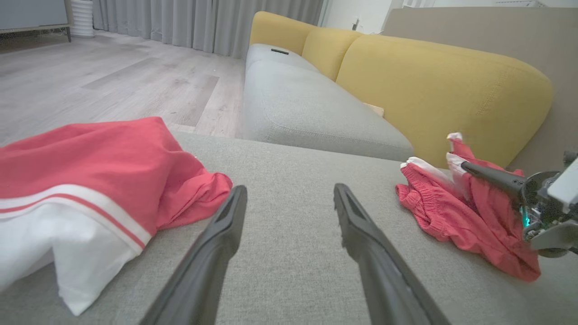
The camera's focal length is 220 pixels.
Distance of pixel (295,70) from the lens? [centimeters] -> Around 123.9 cm.
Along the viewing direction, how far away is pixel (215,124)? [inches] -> Roughly 49.9 in.
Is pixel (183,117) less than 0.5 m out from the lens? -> no
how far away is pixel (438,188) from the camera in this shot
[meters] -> I'd say 0.301 m.
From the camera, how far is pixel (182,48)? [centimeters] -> 296.8 cm from the camera.
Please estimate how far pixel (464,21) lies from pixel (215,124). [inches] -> The distance is about 53.5 in.
